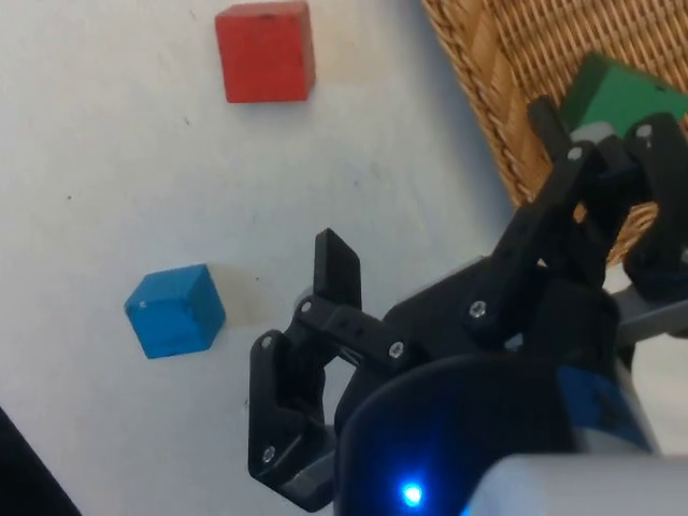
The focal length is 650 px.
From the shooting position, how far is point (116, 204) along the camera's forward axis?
491 millimetres

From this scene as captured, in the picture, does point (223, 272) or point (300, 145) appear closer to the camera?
point (300, 145)

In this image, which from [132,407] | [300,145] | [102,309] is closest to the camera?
[300,145]

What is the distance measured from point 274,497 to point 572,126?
0.44 metres

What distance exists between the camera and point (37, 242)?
51.3cm

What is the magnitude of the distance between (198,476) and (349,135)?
365mm

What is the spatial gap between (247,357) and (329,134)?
0.677 ft

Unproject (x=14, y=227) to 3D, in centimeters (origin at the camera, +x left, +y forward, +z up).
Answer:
(25.6, 50.8, 3.3)

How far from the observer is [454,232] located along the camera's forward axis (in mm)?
477

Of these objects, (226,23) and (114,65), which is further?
(114,65)

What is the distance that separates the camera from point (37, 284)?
532 millimetres

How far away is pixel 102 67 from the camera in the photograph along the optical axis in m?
0.44

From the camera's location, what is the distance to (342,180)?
465 mm

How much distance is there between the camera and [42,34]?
43.5 centimetres

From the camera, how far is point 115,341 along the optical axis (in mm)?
553

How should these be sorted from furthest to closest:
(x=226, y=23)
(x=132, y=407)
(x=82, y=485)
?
(x=82, y=485)
(x=132, y=407)
(x=226, y=23)

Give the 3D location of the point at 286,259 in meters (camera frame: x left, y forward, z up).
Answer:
(0.046, 0.500, 0.008)

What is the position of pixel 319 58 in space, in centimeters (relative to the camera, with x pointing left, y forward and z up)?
(1.7, 42.6, 13.7)

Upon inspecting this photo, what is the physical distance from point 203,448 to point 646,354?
1.276 feet

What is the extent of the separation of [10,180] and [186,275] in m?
0.15

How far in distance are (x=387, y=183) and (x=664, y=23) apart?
0.19 m

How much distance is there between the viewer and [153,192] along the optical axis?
48.3 centimetres

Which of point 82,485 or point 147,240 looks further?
point 82,485
